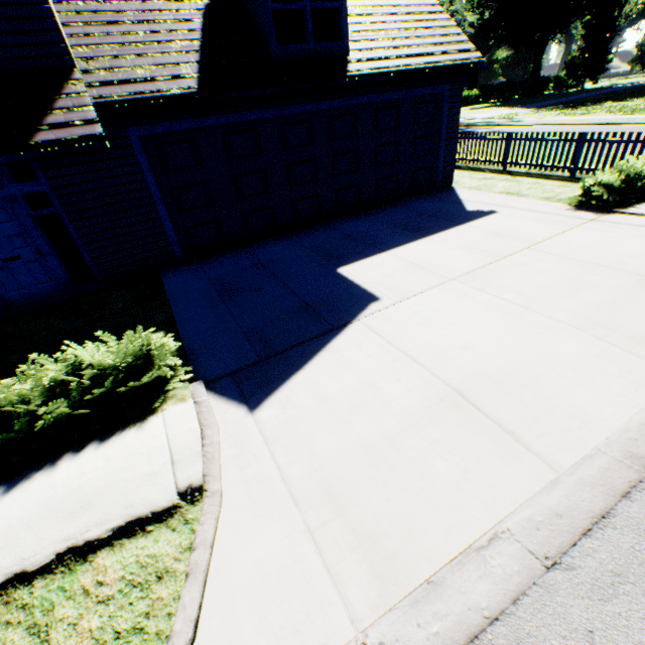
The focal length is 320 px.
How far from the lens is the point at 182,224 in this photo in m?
7.93

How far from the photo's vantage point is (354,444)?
331cm

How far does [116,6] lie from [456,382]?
10.2 metres

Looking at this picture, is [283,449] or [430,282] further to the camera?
[430,282]

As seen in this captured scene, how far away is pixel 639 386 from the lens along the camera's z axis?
3.52 metres

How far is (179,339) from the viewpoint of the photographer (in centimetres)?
541

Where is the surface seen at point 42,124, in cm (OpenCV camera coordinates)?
(-461, -326, 532)

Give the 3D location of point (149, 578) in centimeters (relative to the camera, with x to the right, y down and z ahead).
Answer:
(-134, 199, 250)

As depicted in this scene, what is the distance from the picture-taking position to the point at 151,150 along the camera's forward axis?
22.9 ft

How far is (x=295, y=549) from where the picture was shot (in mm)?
2609

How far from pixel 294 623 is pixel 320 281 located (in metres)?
5.20

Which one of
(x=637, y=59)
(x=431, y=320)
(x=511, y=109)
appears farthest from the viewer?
(x=637, y=59)

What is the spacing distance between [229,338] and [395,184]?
26.3 ft

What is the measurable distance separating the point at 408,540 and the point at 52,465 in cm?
372

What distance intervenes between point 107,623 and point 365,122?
418 inches

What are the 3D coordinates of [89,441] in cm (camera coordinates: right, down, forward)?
(-267, 137, 370)

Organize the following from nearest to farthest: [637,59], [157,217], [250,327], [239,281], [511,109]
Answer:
[250,327] → [239,281] → [157,217] → [511,109] → [637,59]

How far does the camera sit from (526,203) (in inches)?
358

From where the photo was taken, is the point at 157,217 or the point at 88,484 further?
the point at 157,217

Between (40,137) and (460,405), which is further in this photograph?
(40,137)

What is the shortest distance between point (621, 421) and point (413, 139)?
9.54 metres

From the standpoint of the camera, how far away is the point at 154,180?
23.7ft

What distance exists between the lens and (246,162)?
8.00 m
